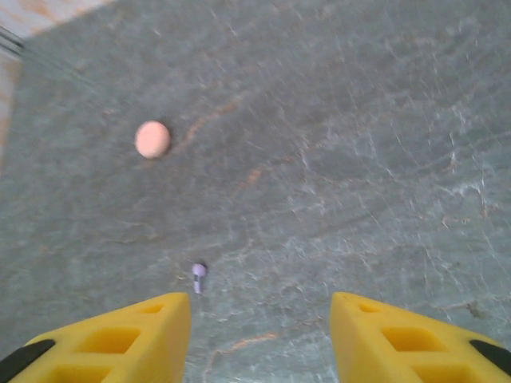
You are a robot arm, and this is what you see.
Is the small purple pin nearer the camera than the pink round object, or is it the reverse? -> the small purple pin
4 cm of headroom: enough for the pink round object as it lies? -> yes
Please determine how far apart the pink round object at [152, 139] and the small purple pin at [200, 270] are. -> roughly 18.2 cm
